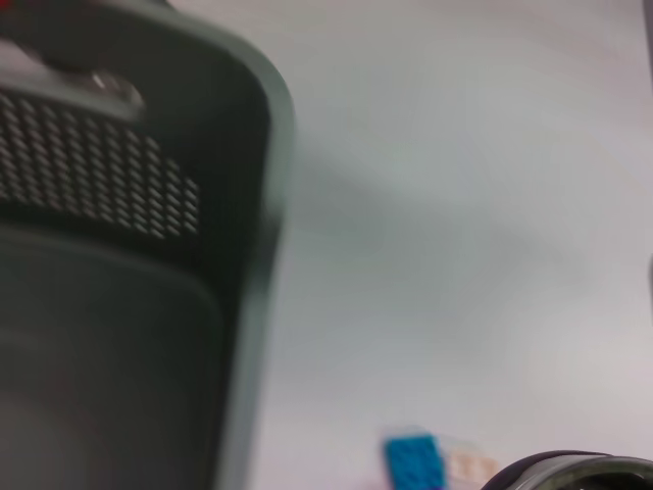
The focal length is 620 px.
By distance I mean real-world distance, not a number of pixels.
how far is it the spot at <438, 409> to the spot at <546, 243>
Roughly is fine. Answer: approx. 7 in
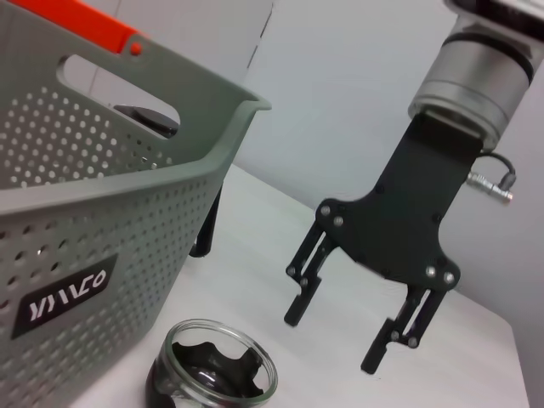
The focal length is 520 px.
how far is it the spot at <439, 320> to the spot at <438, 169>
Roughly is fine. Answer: approx. 17 in
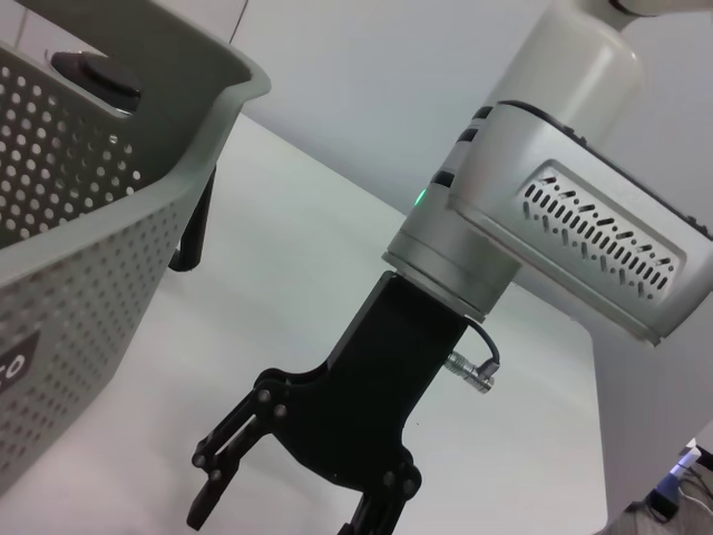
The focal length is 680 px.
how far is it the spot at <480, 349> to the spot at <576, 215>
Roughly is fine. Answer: approx. 16 in
